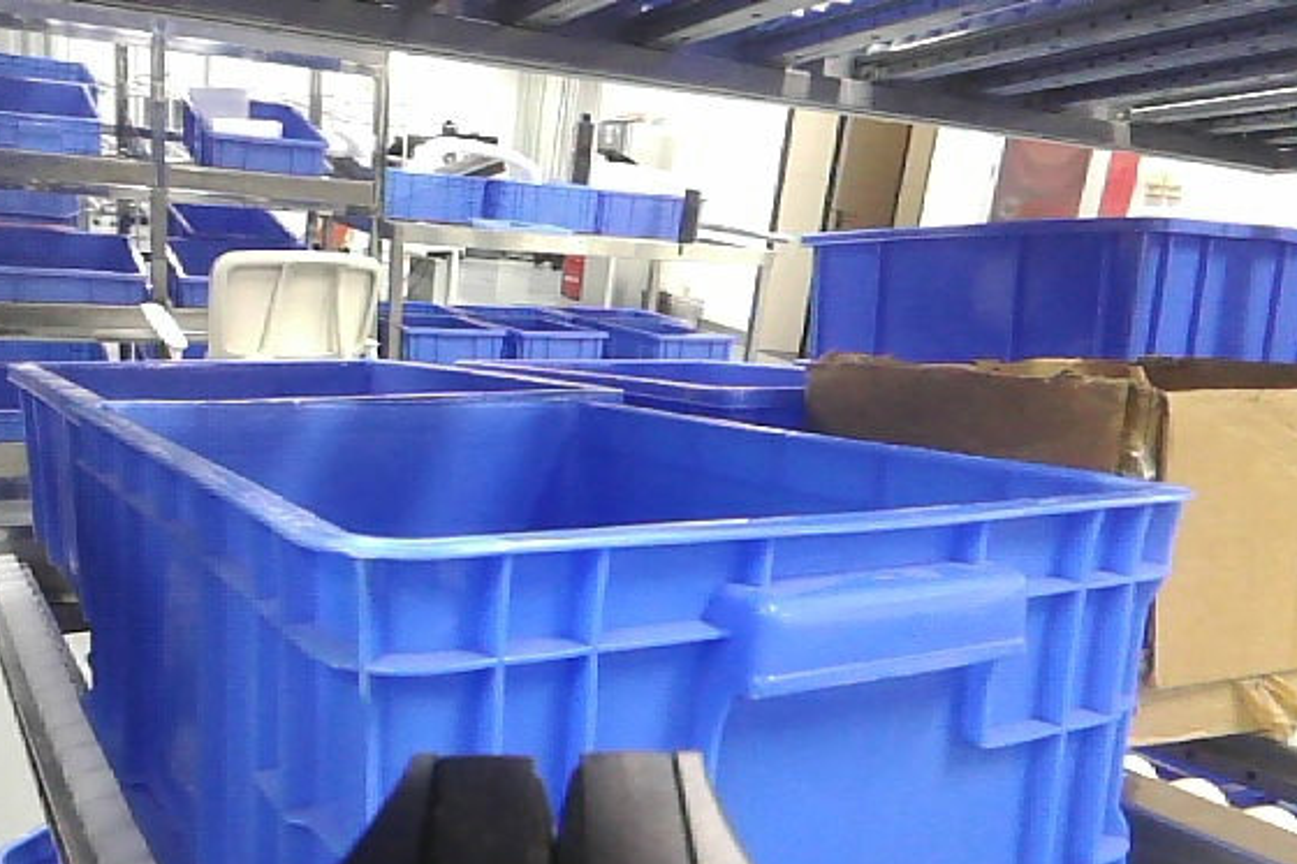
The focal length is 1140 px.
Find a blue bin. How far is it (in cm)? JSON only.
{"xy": [584, 603], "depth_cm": 28.1}
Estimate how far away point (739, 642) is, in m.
0.301
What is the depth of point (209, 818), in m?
0.368
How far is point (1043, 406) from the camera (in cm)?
64.7
